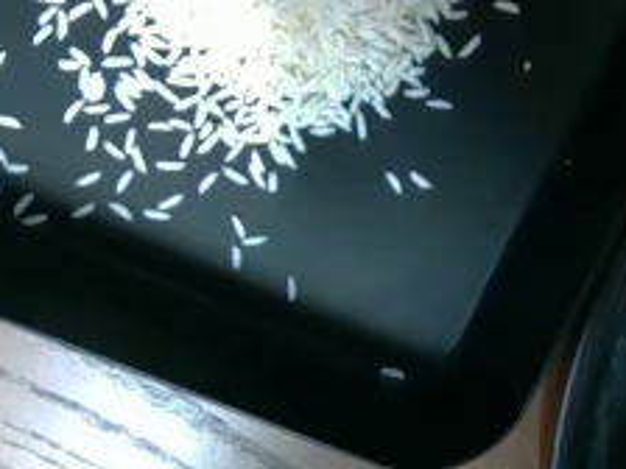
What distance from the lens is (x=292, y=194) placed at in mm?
229

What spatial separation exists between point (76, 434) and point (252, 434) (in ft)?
0.153

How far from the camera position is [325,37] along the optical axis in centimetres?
22.2

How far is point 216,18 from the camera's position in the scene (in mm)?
221

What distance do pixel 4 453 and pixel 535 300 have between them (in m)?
0.146

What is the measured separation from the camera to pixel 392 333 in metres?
0.236

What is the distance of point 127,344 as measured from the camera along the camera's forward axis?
8.17 inches

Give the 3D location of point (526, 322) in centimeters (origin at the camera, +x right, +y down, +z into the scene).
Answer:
(5.1, 2.1, 21.4)

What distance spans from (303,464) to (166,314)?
0.057 m

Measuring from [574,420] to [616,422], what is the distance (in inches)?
0.55

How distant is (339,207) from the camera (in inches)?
9.04

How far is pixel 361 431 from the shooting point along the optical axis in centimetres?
21.0

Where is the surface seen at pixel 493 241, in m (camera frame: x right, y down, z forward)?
(0.046, 0.002, 0.231)

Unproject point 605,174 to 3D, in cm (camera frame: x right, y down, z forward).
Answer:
(6.8, -1.4, 20.8)

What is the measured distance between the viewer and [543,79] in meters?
0.222

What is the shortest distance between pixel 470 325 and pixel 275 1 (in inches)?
3.67

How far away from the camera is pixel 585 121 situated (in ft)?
0.726
